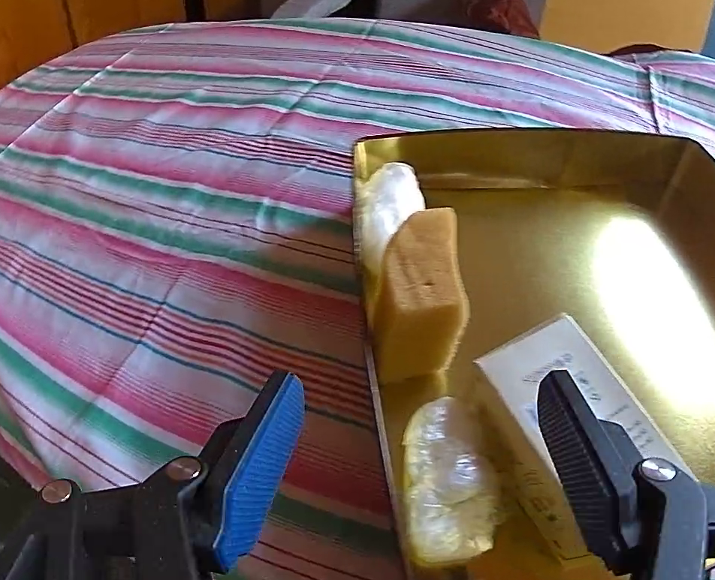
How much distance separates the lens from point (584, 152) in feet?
0.972

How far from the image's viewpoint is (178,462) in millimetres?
82

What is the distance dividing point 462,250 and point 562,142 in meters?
0.113

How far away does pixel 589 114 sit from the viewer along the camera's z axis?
1.272 feet

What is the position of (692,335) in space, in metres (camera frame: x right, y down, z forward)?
(0.206, 0.033, 0.232)

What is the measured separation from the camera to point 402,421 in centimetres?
21.7

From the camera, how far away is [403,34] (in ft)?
1.591

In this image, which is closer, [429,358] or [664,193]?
[429,358]

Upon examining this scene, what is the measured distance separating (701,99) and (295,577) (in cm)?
60.9

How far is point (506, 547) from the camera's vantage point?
175 mm

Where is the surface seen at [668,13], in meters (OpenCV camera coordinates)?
(0.646, -0.588, 0.685)

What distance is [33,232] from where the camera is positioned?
12.37 inches

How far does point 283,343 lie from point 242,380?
0.101 ft

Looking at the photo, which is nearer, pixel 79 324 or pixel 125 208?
pixel 79 324

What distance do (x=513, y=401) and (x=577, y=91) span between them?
404 mm

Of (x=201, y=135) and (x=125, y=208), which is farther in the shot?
(x=201, y=135)

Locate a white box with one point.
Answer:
(547, 362)

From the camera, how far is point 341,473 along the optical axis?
20.4 centimetres
